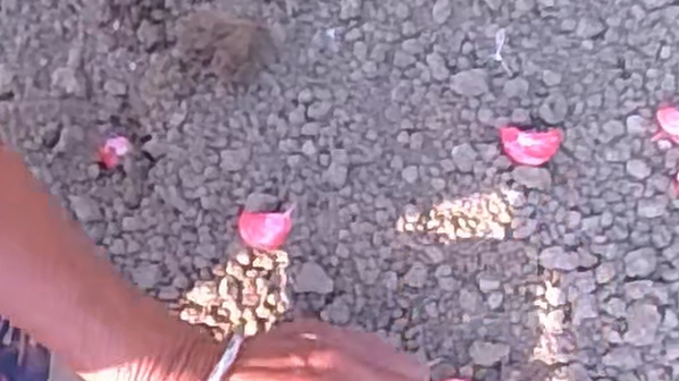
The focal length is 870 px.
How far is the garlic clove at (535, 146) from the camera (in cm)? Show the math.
Endpoints: (499, 139), (562, 142)
Physical size ~ 3.4 cm
Apparent size = sqrt((562 - 499)**2 + (142 - 139)**2) = 63 px
Distance = focal length * physical size / apparent size = 870 * 3.4 / 63 = 47.0 cm
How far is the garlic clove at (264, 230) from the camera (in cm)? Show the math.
Endpoints: (236, 226), (292, 226)
Physical size ~ 3.0 cm
Apparent size = 292 - 236 = 56 px
Distance = focal length * physical size / apparent size = 870 * 3.0 / 56 = 46.6 cm
